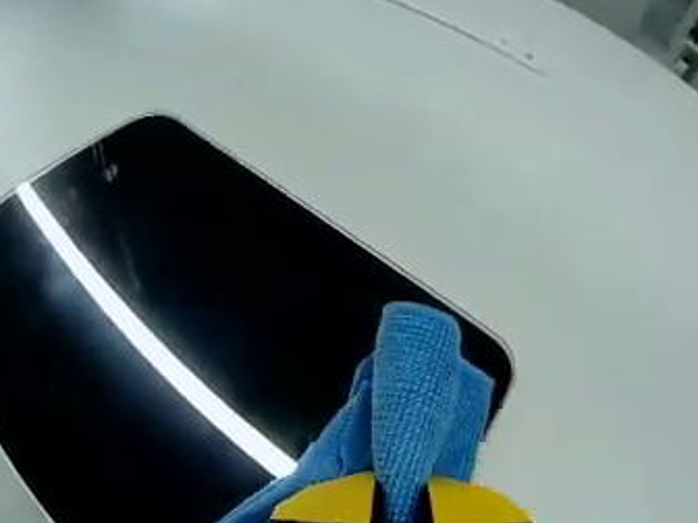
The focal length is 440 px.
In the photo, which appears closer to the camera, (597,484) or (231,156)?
(597,484)

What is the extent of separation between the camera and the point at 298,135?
0.233 m

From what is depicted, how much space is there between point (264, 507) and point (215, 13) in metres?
0.387

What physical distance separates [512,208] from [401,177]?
0.064 m

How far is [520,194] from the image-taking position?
0.240 m

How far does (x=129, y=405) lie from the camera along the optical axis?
12.2 centimetres

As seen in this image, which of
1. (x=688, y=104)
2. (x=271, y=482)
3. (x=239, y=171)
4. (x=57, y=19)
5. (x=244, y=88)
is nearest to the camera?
(x=271, y=482)

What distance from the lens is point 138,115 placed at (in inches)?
8.83

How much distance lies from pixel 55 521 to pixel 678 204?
1.442ft

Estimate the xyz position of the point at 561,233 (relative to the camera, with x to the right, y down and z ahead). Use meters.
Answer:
(0.119, -0.017, 0.225)

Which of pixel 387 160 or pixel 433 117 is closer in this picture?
pixel 387 160

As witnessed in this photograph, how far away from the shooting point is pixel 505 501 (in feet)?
0.268

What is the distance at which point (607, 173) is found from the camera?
0.288 m

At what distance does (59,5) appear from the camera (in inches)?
13.30

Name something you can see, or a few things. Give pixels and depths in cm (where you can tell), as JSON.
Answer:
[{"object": "mirror", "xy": [146, 339]}, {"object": "blue cloth", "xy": [406, 401], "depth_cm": 11.1}]

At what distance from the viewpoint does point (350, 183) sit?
21.5 centimetres

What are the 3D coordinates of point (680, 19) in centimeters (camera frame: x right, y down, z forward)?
(118.5, -91.5, 107.2)

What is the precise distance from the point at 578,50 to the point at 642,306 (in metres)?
0.487
